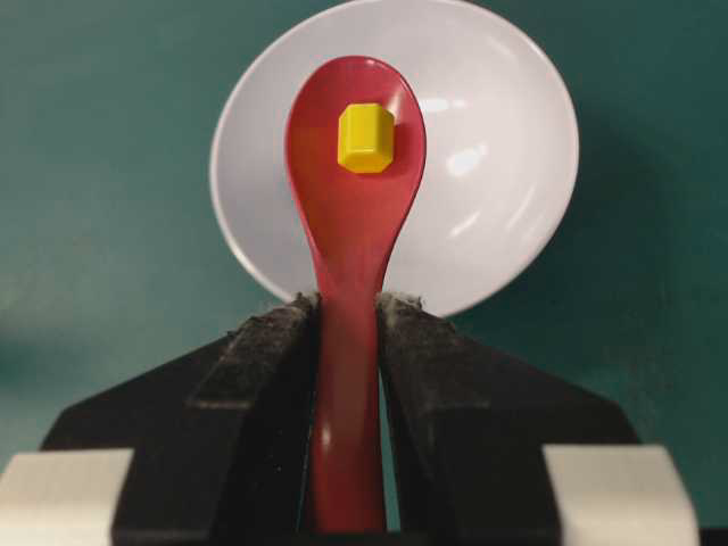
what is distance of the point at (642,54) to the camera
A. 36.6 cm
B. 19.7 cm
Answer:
A
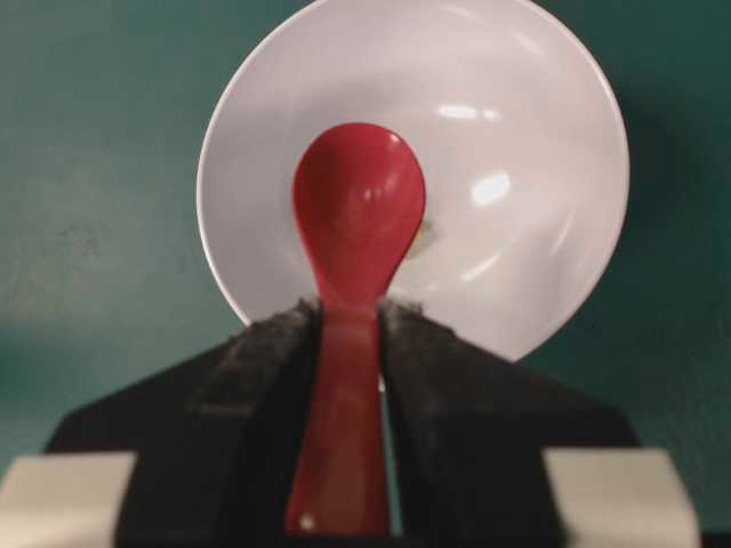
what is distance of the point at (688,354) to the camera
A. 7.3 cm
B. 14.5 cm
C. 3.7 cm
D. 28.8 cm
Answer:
D
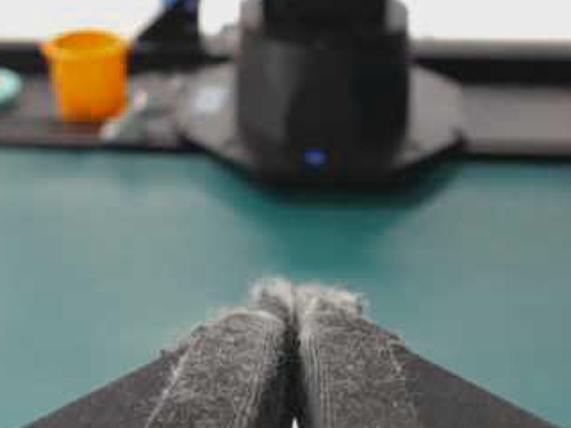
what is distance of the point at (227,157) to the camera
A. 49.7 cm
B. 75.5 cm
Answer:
B
